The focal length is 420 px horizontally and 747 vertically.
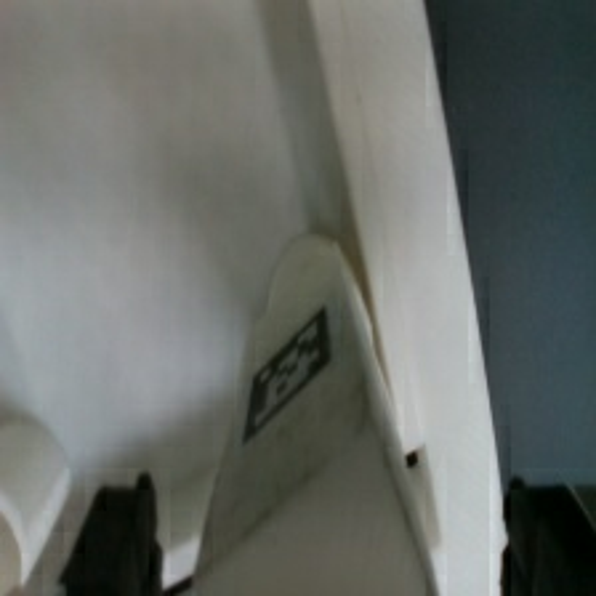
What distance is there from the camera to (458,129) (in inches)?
5.59

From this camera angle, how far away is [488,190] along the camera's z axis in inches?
5.71

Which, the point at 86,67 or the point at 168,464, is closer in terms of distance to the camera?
the point at 86,67

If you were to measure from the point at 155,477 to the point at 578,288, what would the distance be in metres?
0.158

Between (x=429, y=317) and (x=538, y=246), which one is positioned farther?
(x=538, y=246)

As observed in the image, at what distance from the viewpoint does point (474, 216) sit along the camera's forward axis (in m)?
0.147

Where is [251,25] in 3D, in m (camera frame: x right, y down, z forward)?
(-0.016, -0.047, 0.132)

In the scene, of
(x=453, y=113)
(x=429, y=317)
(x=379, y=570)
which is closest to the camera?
(x=379, y=570)

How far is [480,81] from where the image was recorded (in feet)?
0.457

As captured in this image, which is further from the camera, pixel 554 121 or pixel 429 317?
pixel 554 121

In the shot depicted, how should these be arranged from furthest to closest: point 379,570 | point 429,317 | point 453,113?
1. point 453,113
2. point 429,317
3. point 379,570

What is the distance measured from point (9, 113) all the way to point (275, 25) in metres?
0.087

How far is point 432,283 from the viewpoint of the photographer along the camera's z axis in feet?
0.391

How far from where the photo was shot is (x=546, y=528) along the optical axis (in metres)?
0.073

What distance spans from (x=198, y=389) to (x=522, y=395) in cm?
12.0

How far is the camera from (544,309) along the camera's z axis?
152mm

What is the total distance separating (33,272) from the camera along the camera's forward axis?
0.144 meters

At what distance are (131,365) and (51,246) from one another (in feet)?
0.113

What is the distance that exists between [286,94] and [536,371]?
10.7 cm

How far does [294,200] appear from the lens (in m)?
0.141

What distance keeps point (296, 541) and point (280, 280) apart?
0.080 meters

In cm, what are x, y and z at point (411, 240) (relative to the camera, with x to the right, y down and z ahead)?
(3.0, -0.8, 11.7)

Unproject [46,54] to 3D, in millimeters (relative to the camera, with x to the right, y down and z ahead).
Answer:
(-81, -42, 133)
